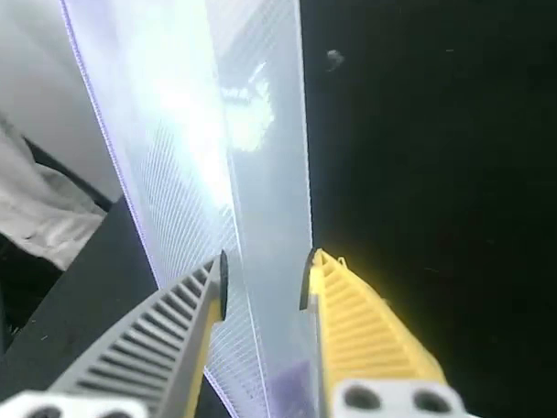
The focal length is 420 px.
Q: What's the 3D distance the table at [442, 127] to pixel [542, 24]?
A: 97 millimetres
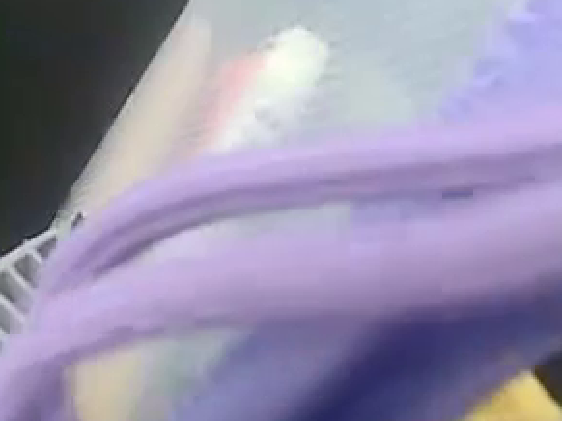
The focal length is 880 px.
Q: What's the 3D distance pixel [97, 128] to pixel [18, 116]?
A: 32 millimetres
